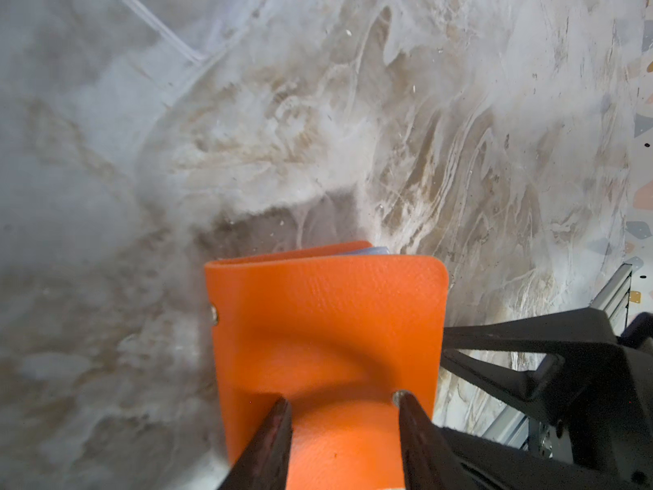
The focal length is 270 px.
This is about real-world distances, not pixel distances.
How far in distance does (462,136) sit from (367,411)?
145 millimetres

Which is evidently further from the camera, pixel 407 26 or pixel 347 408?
pixel 407 26

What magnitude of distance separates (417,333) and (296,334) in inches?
1.65

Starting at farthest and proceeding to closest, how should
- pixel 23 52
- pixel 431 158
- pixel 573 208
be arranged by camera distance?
pixel 573 208
pixel 431 158
pixel 23 52

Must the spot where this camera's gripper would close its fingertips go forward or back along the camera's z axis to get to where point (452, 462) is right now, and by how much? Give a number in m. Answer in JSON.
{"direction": "back", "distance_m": 0.030}

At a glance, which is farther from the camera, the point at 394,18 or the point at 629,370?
the point at 394,18

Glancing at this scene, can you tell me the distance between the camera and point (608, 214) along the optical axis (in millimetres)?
341

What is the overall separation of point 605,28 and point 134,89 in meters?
0.42

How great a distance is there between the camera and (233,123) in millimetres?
92

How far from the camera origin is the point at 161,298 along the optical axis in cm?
8.5

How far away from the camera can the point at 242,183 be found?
95 millimetres

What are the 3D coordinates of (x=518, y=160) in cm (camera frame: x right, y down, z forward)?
(14.1, -5.8, 19.5)

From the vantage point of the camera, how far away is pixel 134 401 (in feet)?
0.27

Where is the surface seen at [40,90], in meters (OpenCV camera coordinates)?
(-0.065, -0.033, 0.070)

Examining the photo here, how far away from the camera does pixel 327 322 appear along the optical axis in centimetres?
8.8

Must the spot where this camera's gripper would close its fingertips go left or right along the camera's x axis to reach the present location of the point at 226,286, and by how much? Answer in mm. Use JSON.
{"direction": "left", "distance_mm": 35}

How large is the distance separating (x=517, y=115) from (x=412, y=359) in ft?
0.61

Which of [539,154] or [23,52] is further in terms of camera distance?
[539,154]

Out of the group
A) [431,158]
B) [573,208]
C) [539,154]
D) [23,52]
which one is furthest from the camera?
[573,208]

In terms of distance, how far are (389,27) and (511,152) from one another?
127 mm

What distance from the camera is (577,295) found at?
0.992ft

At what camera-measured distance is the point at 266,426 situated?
79 millimetres

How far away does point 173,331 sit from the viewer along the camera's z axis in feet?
0.29

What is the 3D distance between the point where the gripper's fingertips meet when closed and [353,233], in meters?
0.07

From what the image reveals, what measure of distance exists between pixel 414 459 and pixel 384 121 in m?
0.12

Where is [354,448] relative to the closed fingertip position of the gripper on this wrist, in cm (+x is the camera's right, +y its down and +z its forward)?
(0.5, 1.6, 0.8)

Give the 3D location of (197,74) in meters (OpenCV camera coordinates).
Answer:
(-0.037, -0.047, 0.086)
